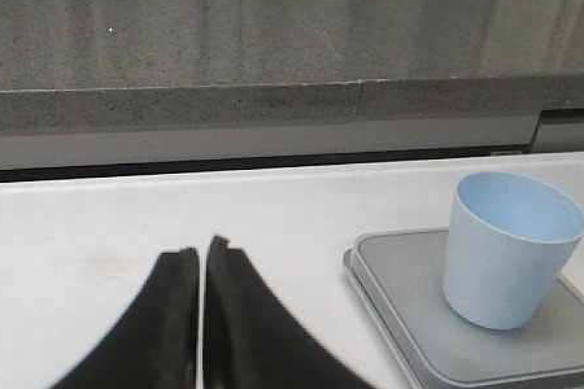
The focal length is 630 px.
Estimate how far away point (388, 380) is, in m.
0.42
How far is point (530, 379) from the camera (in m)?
0.38
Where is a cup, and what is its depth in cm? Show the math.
Pixel: (541, 224)
Edges: (465, 318), (535, 179)
Span in the image = √((535 − 465)² + (318 − 179)²) = 156 px
Real span ≈ 10.1 cm
Depth = focal length × real span ÷ span in the image = 630 × 10.1 ÷ 156 = 40.8 cm
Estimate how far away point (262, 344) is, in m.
0.08
